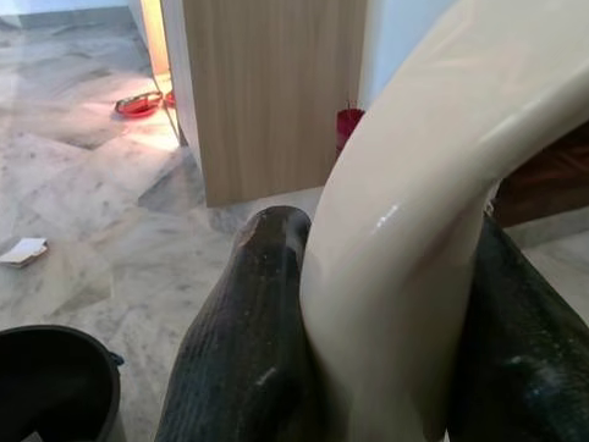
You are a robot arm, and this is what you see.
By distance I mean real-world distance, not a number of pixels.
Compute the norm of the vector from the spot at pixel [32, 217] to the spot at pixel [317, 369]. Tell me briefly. Close to 1481mm.
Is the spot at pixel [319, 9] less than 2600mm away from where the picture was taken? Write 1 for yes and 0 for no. 1
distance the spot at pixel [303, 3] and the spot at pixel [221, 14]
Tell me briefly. Just about 197mm.
